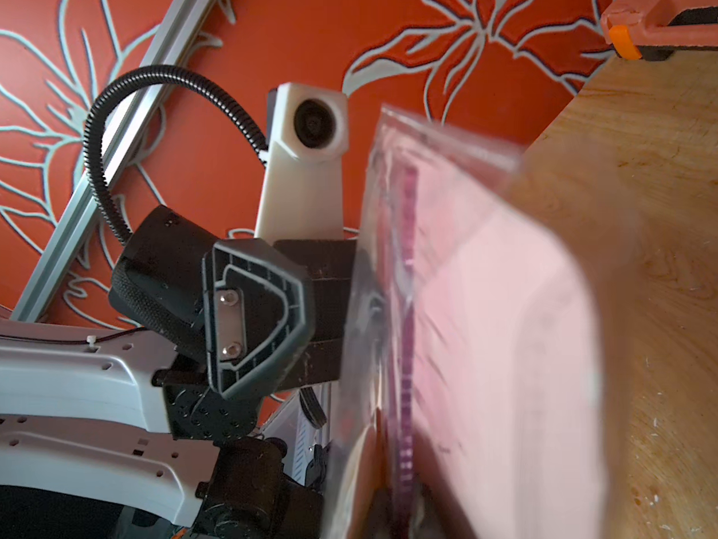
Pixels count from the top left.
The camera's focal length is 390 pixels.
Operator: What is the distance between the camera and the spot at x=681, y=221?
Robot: ~27.7 cm
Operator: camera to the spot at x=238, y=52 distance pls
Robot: ~51.8 cm
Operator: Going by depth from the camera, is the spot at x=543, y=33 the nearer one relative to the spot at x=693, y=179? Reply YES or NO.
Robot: NO
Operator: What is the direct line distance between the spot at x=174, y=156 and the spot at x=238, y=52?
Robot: ~15.8 cm
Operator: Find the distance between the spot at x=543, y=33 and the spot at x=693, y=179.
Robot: ~32.7 cm
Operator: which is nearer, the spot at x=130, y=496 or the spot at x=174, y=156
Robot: the spot at x=130, y=496
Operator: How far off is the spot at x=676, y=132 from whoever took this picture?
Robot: ~32.7 cm
